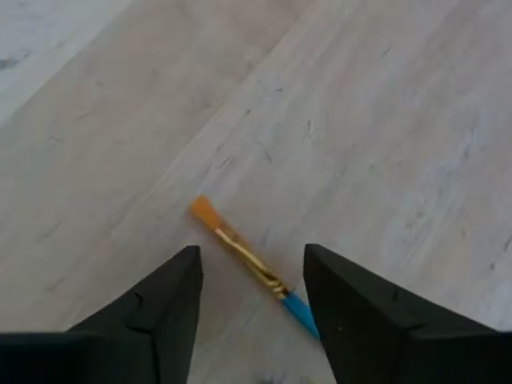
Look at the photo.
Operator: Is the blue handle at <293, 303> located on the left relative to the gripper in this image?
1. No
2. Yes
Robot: 1
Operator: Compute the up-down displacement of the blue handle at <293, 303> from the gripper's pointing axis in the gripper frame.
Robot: down 16 mm
